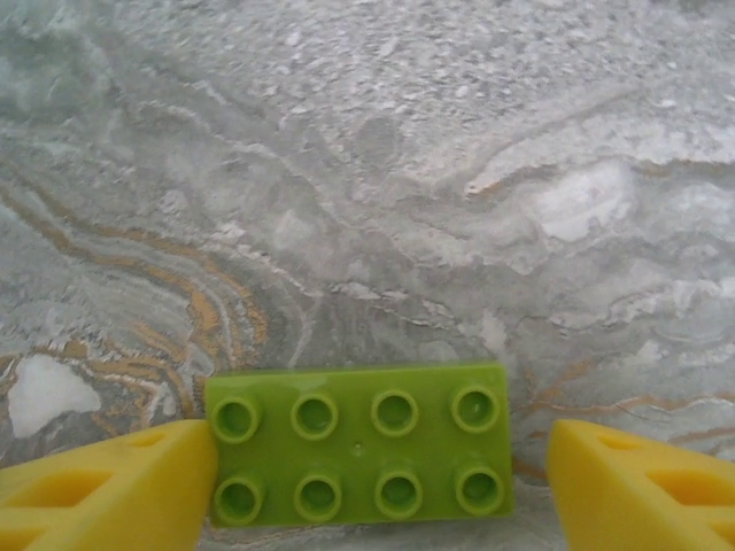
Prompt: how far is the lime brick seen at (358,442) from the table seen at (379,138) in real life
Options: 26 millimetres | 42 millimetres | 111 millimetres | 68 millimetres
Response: 68 millimetres

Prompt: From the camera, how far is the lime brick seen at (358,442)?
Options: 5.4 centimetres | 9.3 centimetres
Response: 9.3 centimetres

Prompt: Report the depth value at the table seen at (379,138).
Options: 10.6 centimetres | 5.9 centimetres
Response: 10.6 centimetres

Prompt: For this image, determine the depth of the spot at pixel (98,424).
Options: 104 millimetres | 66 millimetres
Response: 104 millimetres

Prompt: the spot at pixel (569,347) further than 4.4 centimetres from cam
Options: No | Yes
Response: Yes

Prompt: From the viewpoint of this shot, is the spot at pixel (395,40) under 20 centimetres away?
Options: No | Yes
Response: Yes

